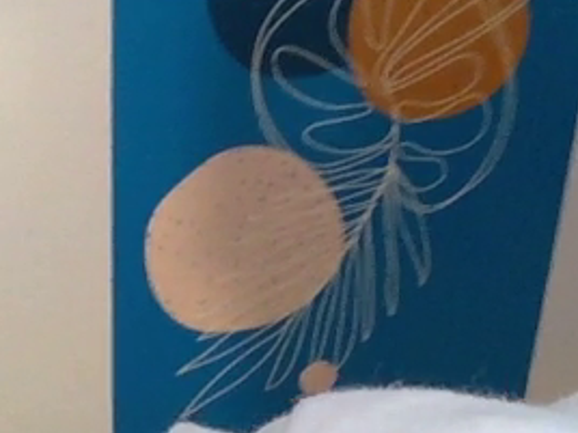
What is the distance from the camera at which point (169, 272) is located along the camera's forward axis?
703 mm

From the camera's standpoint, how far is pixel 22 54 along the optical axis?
0.605 m

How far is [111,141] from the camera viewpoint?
64.8 centimetres

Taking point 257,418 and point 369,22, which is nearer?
point 369,22

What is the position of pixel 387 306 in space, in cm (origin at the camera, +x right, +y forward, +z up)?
(8.9, 77.8, -8.2)

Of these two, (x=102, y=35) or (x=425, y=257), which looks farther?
(x=425, y=257)

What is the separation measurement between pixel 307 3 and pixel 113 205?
8.63 inches

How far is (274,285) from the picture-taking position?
73.6cm

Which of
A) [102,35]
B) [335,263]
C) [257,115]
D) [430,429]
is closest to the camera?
[430,429]

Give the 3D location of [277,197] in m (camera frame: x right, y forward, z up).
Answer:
(-0.010, 0.706, 0.016)

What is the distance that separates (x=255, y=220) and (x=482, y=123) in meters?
0.214

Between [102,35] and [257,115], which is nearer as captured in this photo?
[102,35]

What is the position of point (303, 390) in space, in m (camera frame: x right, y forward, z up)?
(0.012, 0.786, -0.160)

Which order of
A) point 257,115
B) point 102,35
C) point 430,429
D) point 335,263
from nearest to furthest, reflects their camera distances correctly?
point 430,429 < point 102,35 < point 257,115 < point 335,263

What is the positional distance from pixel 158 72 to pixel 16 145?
0.120 meters

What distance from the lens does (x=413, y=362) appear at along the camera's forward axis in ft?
2.660

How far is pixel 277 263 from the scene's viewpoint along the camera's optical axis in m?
0.729

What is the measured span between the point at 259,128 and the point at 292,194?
0.217 ft

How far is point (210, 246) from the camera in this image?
2.313 ft

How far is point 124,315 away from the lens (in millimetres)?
706

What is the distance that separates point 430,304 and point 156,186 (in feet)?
0.932

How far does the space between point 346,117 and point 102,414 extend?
33.0 centimetres

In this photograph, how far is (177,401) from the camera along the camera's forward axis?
0.752m
